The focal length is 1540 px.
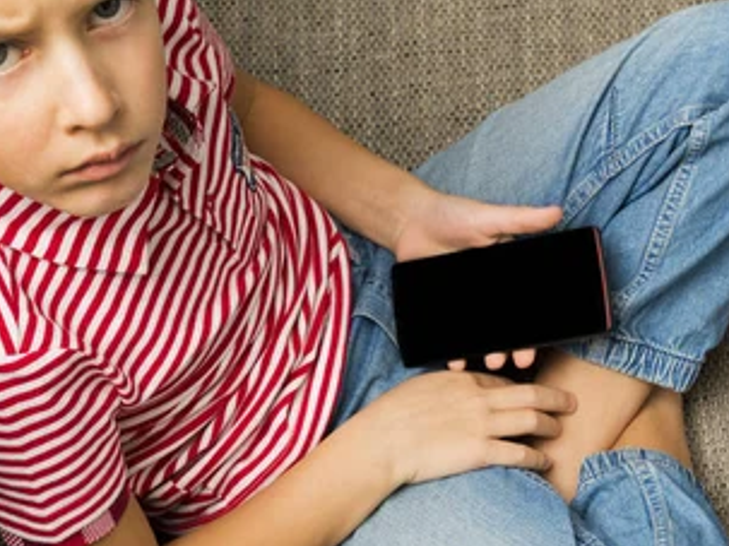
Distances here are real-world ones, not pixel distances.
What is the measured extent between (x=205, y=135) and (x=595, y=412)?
13.5 inches

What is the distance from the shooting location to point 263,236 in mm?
1044

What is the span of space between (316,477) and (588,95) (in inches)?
13.0

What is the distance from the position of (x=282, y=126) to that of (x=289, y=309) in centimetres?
16

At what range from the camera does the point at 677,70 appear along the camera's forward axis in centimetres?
106

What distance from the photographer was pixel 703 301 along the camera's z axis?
1.08 meters

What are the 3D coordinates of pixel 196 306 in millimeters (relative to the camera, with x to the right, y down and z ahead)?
(-106, 21, 974)

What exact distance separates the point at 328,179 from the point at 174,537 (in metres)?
0.28

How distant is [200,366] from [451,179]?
28 centimetres

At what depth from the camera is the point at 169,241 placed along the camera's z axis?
958mm

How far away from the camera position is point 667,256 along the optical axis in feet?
3.50

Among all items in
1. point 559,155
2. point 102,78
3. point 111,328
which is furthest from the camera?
point 559,155

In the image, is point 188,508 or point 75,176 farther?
point 188,508

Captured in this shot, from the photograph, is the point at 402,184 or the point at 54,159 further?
the point at 402,184

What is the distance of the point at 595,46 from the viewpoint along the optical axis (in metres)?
1.26

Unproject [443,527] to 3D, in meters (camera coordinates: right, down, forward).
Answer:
(0.05, 0.17, 1.01)

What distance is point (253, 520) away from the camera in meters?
1.01

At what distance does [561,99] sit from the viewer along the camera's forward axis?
1111 mm

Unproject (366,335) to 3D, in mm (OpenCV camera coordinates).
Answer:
(2, 45, 1110)

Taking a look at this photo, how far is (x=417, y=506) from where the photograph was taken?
1023 millimetres

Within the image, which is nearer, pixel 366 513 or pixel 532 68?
pixel 366 513

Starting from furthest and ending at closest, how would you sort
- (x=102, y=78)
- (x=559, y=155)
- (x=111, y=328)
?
(x=559, y=155), (x=111, y=328), (x=102, y=78)
